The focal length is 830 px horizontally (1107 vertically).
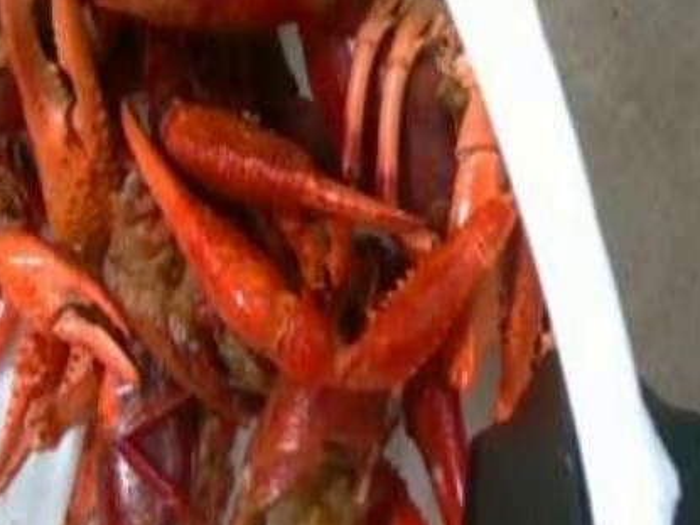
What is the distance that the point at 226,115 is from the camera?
168 mm

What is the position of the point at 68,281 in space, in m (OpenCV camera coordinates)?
(-0.057, 0.003, 0.185)

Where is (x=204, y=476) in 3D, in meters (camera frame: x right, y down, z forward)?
(-0.030, 0.035, 0.186)

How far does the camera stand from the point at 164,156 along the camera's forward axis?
0.557 ft

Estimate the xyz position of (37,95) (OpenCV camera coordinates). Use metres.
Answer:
(-0.060, -0.024, 0.178)

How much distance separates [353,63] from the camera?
0.526 feet

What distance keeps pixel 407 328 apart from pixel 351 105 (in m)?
0.035

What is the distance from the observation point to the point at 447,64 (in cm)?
15.4

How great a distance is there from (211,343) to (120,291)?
0.81 inches

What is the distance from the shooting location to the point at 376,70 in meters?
0.160

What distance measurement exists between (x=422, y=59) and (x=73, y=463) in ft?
0.407

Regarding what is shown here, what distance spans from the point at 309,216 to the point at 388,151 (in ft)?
0.058

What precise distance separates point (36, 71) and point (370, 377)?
0.082m

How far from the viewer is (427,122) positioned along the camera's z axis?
15.7 centimetres

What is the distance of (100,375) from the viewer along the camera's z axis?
0.636 feet

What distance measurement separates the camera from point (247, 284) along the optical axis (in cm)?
15.8

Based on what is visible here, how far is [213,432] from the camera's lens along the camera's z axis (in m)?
0.185

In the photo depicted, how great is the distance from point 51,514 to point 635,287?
1.935 ft
